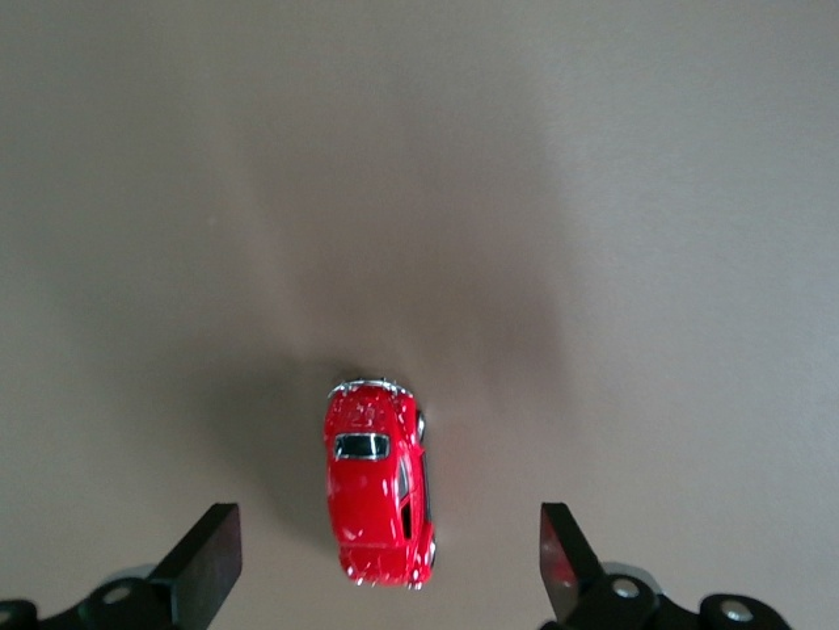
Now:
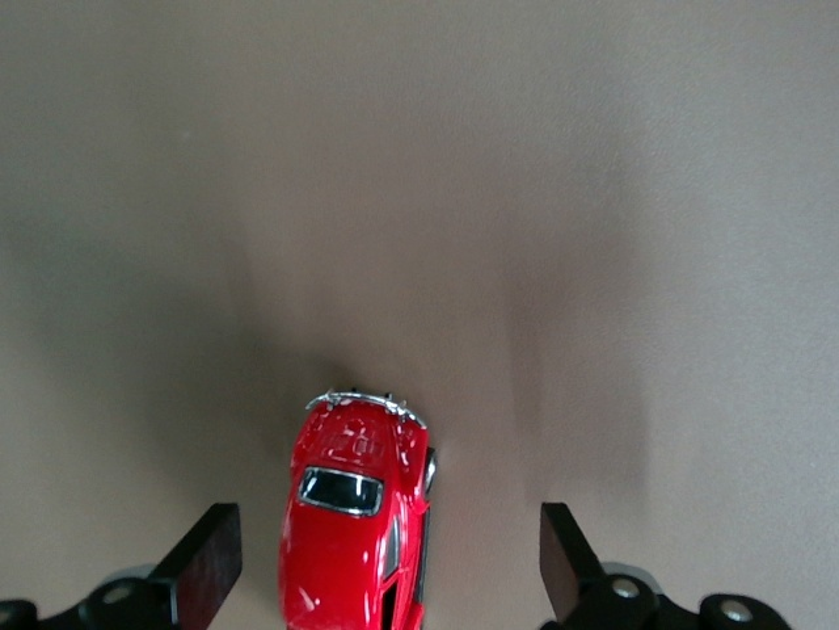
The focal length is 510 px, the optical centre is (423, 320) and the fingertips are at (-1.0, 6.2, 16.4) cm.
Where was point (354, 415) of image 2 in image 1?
[362, 395]
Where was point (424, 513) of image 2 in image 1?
[421, 455]
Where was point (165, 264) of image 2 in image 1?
[208, 309]
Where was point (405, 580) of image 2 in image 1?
[415, 501]
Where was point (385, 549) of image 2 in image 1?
[397, 481]
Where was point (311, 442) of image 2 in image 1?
[336, 419]
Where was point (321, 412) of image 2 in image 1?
[339, 398]
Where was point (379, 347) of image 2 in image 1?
[372, 344]
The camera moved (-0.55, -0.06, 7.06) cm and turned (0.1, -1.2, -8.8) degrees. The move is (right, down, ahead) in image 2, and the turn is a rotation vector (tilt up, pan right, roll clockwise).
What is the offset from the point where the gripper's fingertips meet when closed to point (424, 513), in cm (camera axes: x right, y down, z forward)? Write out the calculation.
Same point in image 1: (421, 455)
Lens distortion: small
With the camera's turn undone = (421, 455) rotated by (-0.1, 1.2, 8.8) degrees = (411, 455)
Shift in y = 455 - 513 = -58 px
Pixels from centre = 455 - 320 = 135 px
Depth = (focal length × move down - pixels from centre × move ahead) / shift = (510 × (-0.06) - 135 × 7.06) / (-58) = (-30.6 - 953.1) / (-58) = -983.7 / (-58) = 17.0 cm
Right of the camera = (x - centre x) × depth / focal length = (424 - 423) × 17.0 / 510 = 0.0 cm
Down from the camera = (y - centre y) × depth / focal length = (513 - 320) × 17.0 / 510 = 6.4 cm
Offset = (right, down, depth) - fingertips = (0.0, 6.4, 17.0) - (-1.0, 6.2, 16.4) = (1.0, 0.2, 0.6) cm
Between the fingers? maybe
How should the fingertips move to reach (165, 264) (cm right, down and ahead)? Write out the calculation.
Same point in image 1: (208, 309)
Lens distortion: small
With the camera's turn undone = (208, 309) rotated by (-0.1, 1.2, 8.8) degrees = (225, 278)
Shift in x = 225 - 165 = 60 px
Pixels from centre = 225 - 423 = -198 px
Depth = (focal length × move right - pixels from centre × move ahead) / shift = (510 × (-0.55) - (-198) × 7.06) / 60 = (-280.5 - (-1397.88)) / 60 = 1117.38 / 60 = 18.6 cm
Right of the camera = (x - centre x) × depth / focal length = (165 - 423) × 18.6 / 510 = -9.4 cm
Down from the camera = (y - centre y) × depth / focal length = (264 - 320) × 18.6 / 510 = -2.0 cm
Offset = (right, down, depth) - fingertips = (-9.4, -2.0, 18.6) - (-1.0, 6.2, 16.4) = (-8.4, -8.2, 2.2) cm
Between the fingers? no
